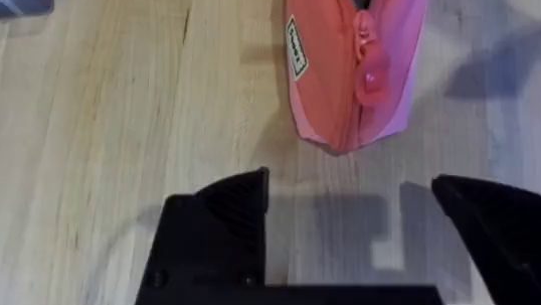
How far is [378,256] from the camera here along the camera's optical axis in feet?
0.803

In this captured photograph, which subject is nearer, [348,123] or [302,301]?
[302,301]

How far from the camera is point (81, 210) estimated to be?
0.255 m

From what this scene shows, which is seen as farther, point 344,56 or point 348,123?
point 348,123

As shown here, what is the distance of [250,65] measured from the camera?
279mm

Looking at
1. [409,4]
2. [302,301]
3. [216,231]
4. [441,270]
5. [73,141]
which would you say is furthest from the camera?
[73,141]

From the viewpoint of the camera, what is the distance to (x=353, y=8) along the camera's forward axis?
0.605ft

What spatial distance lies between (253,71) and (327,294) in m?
0.203

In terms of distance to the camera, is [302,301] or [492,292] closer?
[302,301]

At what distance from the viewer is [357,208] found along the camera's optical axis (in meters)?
0.253

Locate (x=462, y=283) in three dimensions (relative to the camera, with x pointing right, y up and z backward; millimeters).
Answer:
(126, -86, -240)

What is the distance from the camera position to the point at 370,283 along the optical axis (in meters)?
0.240

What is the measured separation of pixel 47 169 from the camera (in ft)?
0.860

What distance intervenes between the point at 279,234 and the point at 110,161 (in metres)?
0.131

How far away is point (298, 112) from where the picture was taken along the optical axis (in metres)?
0.254

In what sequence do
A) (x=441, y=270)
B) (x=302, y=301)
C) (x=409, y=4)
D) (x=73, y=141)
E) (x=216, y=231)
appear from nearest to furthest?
(x=302, y=301)
(x=216, y=231)
(x=409, y=4)
(x=441, y=270)
(x=73, y=141)

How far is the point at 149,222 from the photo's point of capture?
25.2cm

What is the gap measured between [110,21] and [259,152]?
0.522 ft

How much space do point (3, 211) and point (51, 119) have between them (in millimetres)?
73

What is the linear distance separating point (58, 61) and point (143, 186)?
12.1 centimetres

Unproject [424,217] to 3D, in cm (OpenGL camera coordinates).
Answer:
(10.6, -4.5, -25.1)

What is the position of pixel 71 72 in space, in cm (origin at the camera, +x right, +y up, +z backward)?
(-15.1, 6.0, -28.0)

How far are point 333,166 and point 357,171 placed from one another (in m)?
0.017
